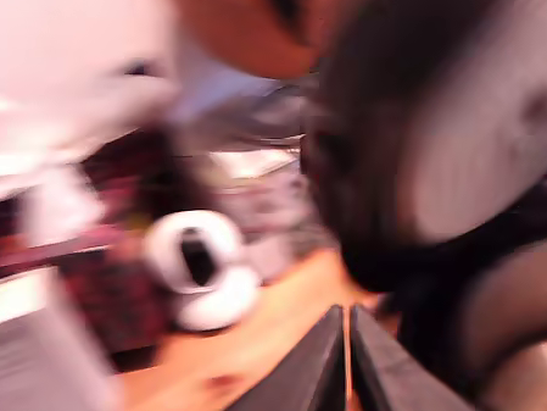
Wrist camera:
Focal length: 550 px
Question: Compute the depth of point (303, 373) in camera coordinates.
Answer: 4in

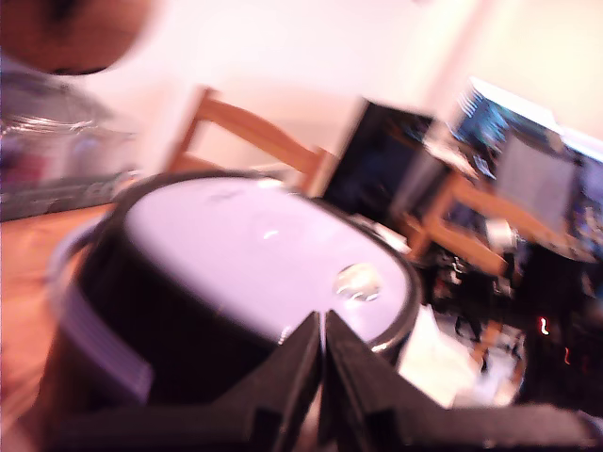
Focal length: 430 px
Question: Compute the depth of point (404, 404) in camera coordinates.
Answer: 3in

